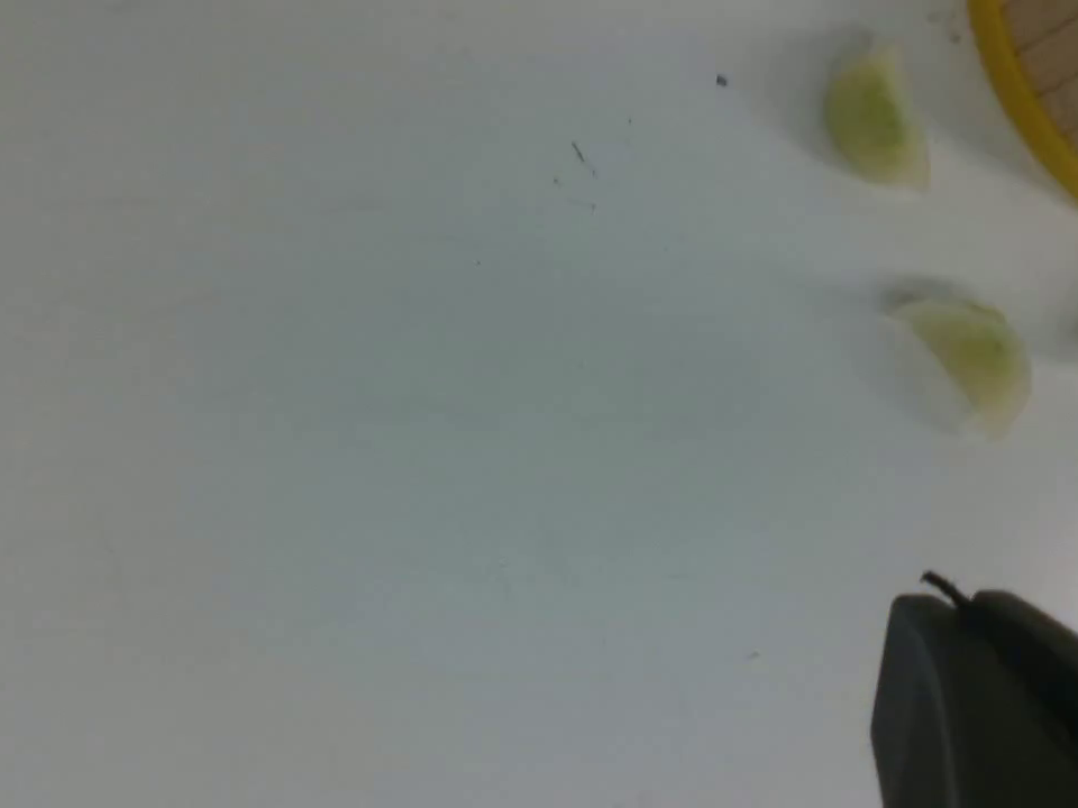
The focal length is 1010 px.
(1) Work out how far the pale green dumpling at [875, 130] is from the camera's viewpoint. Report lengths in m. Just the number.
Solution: 0.367
